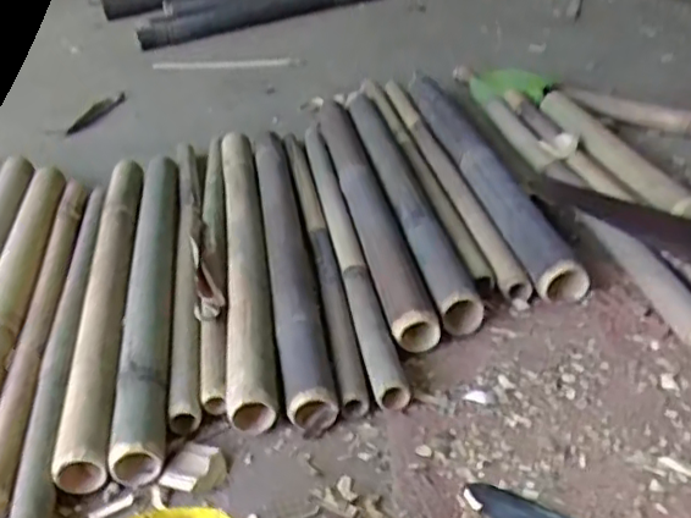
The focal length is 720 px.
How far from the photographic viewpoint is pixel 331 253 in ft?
3.06

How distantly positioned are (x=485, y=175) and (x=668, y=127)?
1.002 ft

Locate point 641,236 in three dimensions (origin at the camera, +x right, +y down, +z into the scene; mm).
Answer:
(331, -25, 802)

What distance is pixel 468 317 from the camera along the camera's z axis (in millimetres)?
772

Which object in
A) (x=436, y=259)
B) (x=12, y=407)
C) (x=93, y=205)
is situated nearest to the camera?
(x=12, y=407)

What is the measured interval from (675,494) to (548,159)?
0.58 meters

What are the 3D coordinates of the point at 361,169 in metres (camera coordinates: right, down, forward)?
(0.025, -0.135, 1.084)

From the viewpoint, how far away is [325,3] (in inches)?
87.11

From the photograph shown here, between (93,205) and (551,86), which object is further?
(551,86)

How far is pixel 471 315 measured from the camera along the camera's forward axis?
772mm

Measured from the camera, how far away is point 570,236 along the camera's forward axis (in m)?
0.94

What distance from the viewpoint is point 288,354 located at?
74.4 centimetres

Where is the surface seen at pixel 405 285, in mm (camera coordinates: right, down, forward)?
(67, 29, 796)

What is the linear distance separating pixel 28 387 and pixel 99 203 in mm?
422

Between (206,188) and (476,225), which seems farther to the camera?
(206,188)

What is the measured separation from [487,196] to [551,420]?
394mm

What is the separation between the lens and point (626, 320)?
2.443 feet

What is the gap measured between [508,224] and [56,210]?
2.172 feet

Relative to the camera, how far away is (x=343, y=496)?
635 mm

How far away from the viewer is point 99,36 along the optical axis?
188.8 cm

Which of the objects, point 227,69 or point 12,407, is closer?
point 12,407

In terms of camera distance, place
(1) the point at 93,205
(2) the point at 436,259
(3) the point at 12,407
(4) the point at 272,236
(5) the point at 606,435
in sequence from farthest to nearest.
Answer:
(1) the point at 93,205
(4) the point at 272,236
(2) the point at 436,259
(3) the point at 12,407
(5) the point at 606,435

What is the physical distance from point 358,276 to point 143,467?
0.33 meters
